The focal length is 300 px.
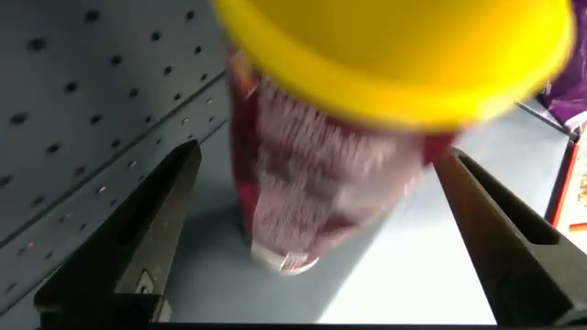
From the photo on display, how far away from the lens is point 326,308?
0.198m

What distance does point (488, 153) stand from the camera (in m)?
0.292

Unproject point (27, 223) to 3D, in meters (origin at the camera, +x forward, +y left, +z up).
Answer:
(0.155, 0.138, -0.027)

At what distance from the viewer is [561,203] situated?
280 mm

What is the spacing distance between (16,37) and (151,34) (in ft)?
0.183

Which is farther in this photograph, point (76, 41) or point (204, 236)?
point (204, 236)

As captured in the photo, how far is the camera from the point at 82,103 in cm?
14.2

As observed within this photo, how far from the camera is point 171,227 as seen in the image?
3.64 inches

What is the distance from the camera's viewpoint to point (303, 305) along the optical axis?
0.642ft

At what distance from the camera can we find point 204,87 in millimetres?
209

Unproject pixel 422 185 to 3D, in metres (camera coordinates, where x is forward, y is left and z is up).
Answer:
(0.260, -0.115, -0.013)

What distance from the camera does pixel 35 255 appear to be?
0.170 metres

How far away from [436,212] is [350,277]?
9.8 cm

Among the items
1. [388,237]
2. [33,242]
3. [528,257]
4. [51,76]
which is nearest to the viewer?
[528,257]

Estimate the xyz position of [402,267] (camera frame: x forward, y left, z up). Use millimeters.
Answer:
(222, -83, -72)

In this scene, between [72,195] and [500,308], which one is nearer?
[500,308]

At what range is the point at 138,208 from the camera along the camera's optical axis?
83 mm

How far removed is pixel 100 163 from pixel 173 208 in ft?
0.350

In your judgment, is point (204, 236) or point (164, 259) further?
point (204, 236)

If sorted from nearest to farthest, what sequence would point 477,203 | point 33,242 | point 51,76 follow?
point 477,203 → point 51,76 → point 33,242

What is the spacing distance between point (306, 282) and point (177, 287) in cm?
8.4

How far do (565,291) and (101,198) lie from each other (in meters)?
0.219

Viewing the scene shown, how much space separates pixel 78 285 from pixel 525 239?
0.356 ft
